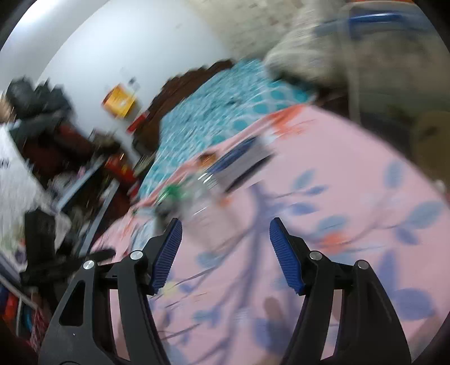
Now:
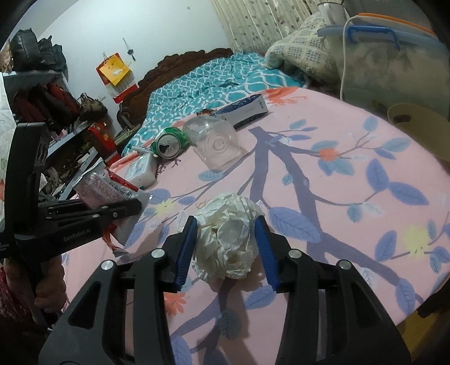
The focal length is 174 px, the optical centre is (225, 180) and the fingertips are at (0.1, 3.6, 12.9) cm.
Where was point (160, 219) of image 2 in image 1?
[165, 303]
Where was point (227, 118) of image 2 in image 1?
[223, 177]
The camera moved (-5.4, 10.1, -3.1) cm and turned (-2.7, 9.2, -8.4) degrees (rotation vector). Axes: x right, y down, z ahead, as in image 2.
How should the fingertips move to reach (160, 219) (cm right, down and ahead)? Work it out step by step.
Match in image 1: (165, 303)
Lens distortion: too large to triangulate
Depth by eye ≈ 21.9 cm
Right of the camera ≈ -8.8 cm
Down from the camera ≈ 5.3 cm
From the fingertips = (right, down, depth) − fingertips = (-8.8, 5.3, 21.9) − (0.1, 3.6, 12.9) = (-8.9, 1.7, 9.0) cm
Between the fingers? no
